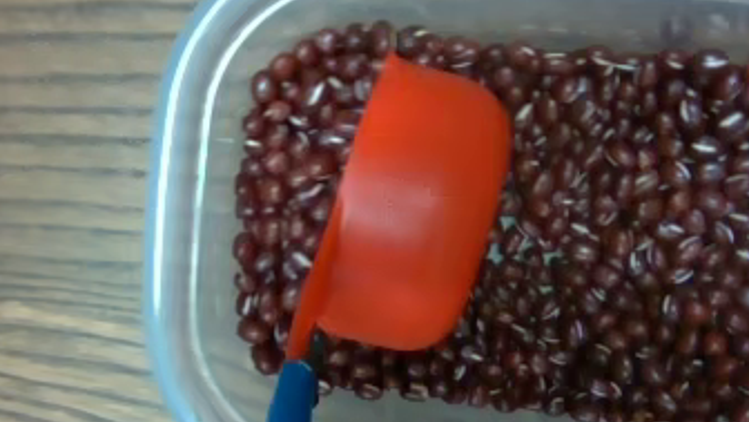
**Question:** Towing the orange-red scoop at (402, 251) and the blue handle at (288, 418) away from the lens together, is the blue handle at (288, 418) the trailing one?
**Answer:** yes

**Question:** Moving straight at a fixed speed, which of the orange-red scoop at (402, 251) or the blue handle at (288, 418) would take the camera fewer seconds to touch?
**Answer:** the blue handle

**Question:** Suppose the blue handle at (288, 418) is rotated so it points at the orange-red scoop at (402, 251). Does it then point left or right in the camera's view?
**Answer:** right

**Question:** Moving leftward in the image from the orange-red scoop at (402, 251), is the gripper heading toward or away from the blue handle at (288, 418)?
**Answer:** toward

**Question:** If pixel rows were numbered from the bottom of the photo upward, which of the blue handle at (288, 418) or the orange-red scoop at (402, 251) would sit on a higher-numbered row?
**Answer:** the orange-red scoop

